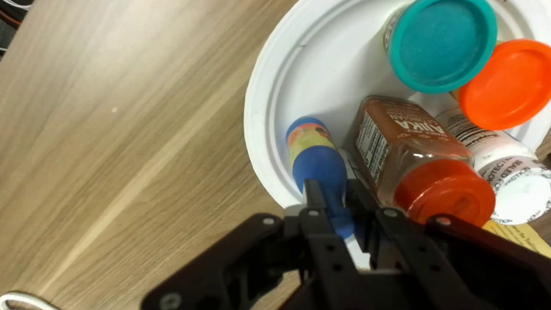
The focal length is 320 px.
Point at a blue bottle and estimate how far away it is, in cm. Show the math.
Pixel: (318, 162)
Endpoints: (295, 183), (346, 174)
Apparent size = √((346 - 295)² + (183 - 174)²) = 52 px
Real size ≈ 3.0 cm
Depth = focal length · real size / apparent size = 320 · 3.0 / 52 = 18.5 cm
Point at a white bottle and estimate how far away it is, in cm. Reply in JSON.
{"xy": [509, 172], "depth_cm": 17.0}
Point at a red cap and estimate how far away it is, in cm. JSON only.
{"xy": [447, 191], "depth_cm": 14.4}
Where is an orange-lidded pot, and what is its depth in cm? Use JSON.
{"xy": [508, 83], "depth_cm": 17.4}
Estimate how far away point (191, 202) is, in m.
0.281
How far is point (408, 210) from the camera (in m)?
0.151
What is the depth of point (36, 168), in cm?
26.3
